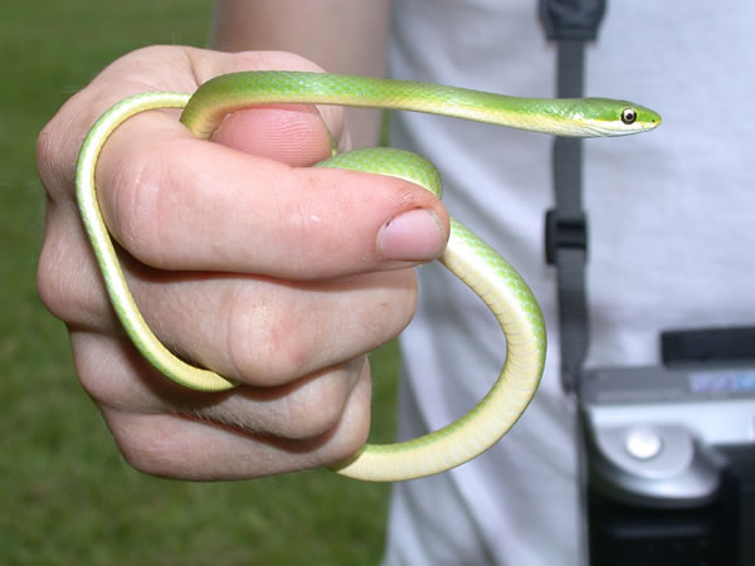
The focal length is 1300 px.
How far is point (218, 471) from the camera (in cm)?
33.4
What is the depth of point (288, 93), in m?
0.313
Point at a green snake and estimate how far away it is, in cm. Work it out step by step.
Location: (384, 162)
Opposite edges: (87, 137), (540, 313)
Size in the image = √((540 - 87)² + (313 - 137)²) = 486 px
Real size ≈ 11.9 cm
Distance from the camera = focal length × real size / size in the image = 1300 × 11.9 / 486 = 31.8 cm
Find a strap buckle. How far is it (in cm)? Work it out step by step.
Location: (564, 233)
Opposite edges: (545, 259), (581, 211)
Size in the image = √((581 - 545)² + (259 - 211)²) = 60 px
Real size ≈ 1.9 cm
Distance from the camera = focal length × real size / size in the image = 1300 × 1.9 / 60 = 41.2 cm
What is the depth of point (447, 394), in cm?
48.2
